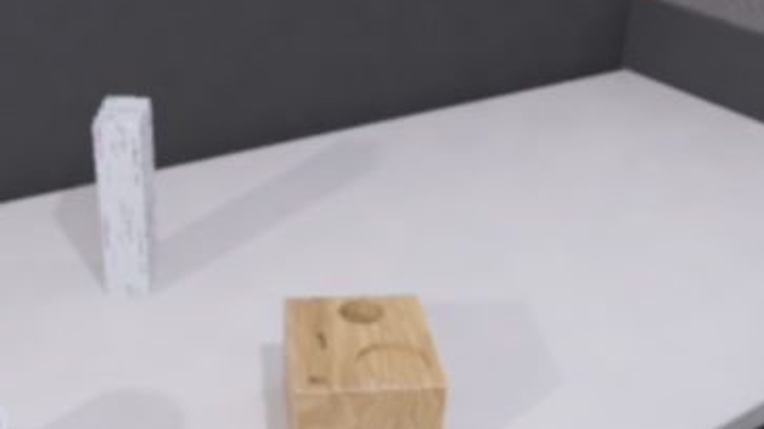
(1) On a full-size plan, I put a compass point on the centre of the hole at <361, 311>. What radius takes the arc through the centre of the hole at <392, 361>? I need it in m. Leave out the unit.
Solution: 0.068
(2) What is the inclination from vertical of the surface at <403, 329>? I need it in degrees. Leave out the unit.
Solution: 90
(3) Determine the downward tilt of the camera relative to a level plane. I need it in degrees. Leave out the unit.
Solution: 26
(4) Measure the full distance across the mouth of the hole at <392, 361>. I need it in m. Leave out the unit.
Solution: 0.051
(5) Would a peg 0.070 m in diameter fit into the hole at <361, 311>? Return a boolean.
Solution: false
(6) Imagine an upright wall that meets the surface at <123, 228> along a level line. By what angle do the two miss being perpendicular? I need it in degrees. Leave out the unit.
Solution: 90
